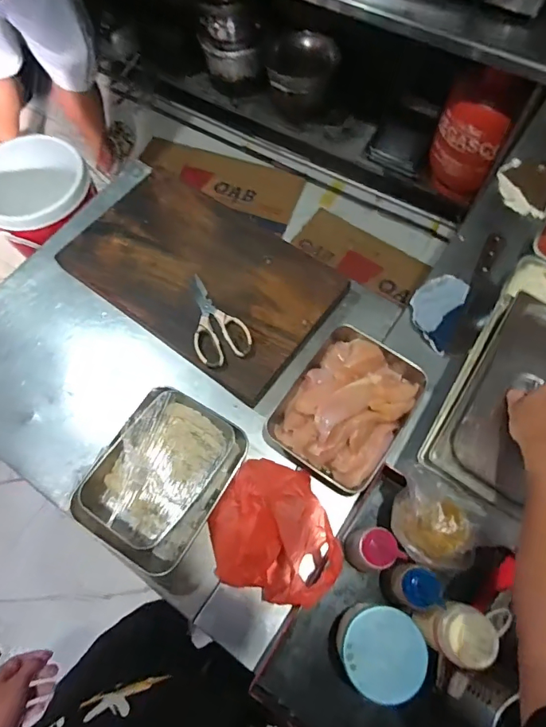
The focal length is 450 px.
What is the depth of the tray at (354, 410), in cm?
77.8
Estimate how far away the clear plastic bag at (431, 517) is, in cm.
61.8
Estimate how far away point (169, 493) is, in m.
0.690
